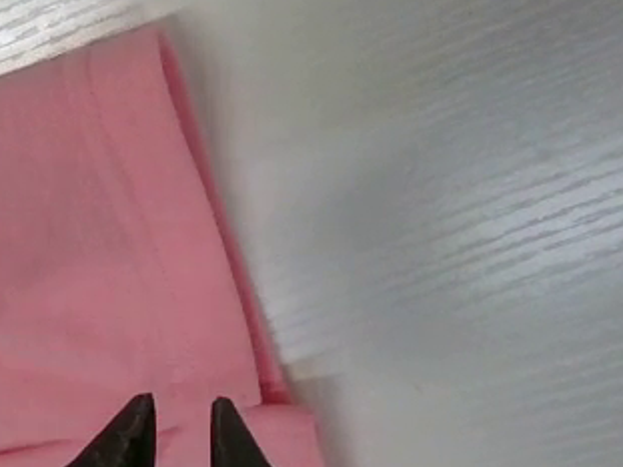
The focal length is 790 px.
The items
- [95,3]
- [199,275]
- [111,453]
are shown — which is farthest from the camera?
[199,275]

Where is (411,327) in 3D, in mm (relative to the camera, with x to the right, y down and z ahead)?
(26, 26, 215)

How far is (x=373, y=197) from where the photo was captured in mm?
202

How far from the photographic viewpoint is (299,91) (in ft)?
0.627

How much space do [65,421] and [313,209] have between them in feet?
0.309

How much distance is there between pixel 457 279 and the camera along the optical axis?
21.1 centimetres

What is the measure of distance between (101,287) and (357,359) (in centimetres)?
7.3

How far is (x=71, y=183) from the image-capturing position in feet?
0.632

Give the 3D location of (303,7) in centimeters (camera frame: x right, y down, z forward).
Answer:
(-0.2, -5.1, 18.5)

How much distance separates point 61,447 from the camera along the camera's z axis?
0.220 meters

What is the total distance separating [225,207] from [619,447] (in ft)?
0.441

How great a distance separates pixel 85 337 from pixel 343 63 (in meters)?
0.098

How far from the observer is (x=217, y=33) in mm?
185

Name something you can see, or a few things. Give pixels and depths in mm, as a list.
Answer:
- hem [177,219]: 197 mm

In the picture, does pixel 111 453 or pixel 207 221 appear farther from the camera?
pixel 207 221

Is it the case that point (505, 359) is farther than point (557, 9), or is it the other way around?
point (505, 359)

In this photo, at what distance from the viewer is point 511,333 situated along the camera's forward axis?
0.218 meters

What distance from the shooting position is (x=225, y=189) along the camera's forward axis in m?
0.198
